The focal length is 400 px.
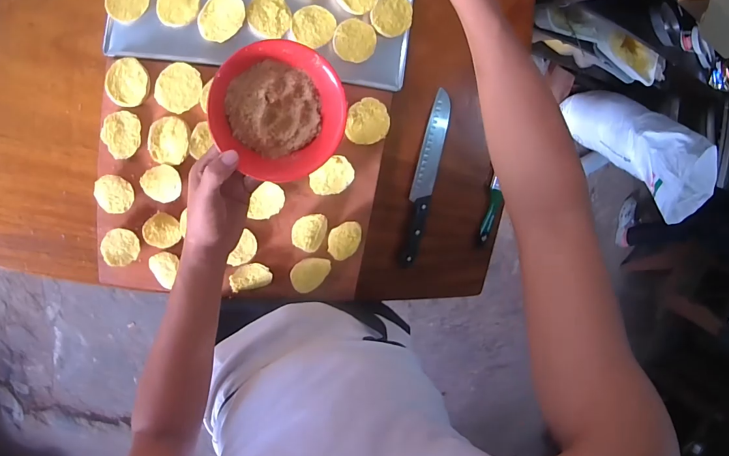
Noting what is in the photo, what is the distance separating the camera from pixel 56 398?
138.2 centimetres

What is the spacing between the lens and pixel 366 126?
1.862 ft

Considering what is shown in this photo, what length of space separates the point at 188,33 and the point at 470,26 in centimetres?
38.2

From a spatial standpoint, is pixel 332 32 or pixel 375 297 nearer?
pixel 332 32

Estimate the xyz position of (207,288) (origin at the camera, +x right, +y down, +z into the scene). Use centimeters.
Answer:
(-16.4, 6.9, 40.2)

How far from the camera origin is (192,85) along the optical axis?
470 mm

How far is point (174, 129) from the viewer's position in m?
0.485

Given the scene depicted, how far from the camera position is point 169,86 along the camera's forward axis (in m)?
0.458

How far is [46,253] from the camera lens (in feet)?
1.657

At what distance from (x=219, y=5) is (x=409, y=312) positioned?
1446 millimetres

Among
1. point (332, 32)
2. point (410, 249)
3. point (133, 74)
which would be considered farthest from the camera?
point (410, 249)

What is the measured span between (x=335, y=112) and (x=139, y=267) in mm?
379

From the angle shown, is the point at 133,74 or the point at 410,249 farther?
the point at 410,249

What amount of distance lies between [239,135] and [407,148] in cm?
32.4

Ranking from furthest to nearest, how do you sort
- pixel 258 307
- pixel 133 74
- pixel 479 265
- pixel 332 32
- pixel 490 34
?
pixel 479 265, pixel 258 307, pixel 332 32, pixel 133 74, pixel 490 34

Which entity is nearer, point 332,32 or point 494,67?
point 494,67

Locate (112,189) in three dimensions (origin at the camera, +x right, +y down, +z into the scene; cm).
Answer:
(-34.6, -4.3, 47.3)

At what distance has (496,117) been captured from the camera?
0.368 m

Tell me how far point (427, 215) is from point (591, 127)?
128.7 cm

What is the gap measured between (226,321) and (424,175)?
393 millimetres

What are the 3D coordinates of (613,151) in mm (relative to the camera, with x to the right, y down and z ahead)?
(1047, -268, 1423)

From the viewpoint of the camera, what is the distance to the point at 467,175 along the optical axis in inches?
27.23

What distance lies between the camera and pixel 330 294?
0.641m
